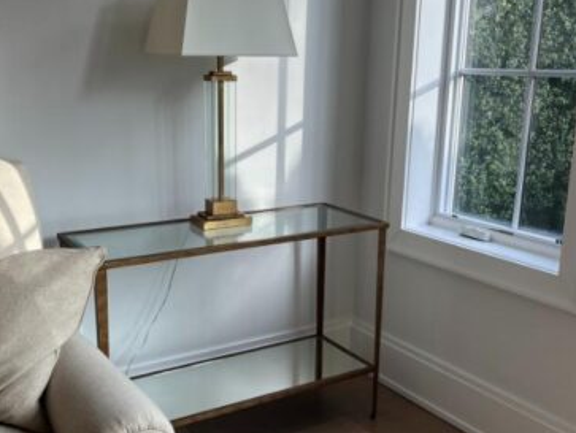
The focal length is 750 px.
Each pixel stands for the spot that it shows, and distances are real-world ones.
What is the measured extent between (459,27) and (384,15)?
253mm

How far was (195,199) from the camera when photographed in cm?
235

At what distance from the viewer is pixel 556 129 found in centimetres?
219

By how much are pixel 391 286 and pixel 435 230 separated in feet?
0.87

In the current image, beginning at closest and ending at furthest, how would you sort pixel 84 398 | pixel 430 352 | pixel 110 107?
pixel 84 398 < pixel 110 107 < pixel 430 352

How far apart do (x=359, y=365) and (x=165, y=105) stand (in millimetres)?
1046

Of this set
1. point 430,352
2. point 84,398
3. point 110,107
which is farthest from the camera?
point 430,352

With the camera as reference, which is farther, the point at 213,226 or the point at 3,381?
the point at 213,226

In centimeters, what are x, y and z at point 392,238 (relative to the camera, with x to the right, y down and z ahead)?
(36, 8, 260)

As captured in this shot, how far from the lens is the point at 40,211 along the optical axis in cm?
210

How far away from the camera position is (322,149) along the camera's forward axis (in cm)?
261

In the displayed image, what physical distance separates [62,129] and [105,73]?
198 millimetres

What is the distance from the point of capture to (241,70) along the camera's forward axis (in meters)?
2.35

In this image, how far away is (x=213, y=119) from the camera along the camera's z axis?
7.16 feet

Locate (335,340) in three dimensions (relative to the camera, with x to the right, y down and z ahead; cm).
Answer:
(18, 46, 281)

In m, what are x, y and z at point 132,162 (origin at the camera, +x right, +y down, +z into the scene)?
(-0.46, -0.16, 2.21)

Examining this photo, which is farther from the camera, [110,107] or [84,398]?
[110,107]

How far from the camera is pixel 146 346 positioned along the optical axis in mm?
2372

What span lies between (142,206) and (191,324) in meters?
0.45

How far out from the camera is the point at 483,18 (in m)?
2.38

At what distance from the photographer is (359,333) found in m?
2.81

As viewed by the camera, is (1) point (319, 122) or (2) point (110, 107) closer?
(2) point (110, 107)

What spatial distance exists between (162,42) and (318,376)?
114cm
